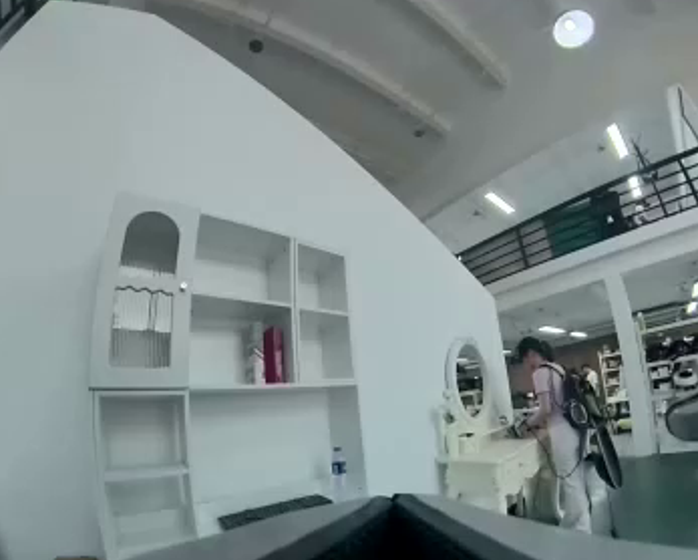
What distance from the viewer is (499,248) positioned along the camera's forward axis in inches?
181.53

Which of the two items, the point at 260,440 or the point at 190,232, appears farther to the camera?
the point at 260,440

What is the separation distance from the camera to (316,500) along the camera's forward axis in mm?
1043

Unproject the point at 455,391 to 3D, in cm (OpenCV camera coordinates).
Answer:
(72.6, 75.1, 188.1)

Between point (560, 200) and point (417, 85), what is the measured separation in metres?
3.049

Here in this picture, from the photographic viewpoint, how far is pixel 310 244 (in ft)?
4.544

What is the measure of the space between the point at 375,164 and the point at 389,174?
1.082 feet

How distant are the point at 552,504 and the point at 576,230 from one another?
12.116 feet

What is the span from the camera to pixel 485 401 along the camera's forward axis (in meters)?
2.105

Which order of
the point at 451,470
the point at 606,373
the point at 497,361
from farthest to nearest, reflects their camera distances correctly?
1. the point at 606,373
2. the point at 497,361
3. the point at 451,470

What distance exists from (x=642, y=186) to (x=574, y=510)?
4102 millimetres

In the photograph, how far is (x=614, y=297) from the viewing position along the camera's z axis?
3081 millimetres

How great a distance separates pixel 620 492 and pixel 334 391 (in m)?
2.702

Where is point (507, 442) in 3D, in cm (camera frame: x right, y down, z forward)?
(109.4, 109.2, 170.2)

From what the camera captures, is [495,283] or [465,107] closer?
[495,283]

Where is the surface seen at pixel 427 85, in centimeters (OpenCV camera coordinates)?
(119.4, -330.2, 476.8)

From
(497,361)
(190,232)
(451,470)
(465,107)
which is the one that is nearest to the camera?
(190,232)

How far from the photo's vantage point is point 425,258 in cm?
229.2

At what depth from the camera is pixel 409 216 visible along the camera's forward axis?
2360 mm

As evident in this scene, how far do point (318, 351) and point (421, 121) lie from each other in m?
4.935

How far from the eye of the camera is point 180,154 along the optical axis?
145.1 cm

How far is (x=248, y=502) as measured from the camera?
100.4 centimetres
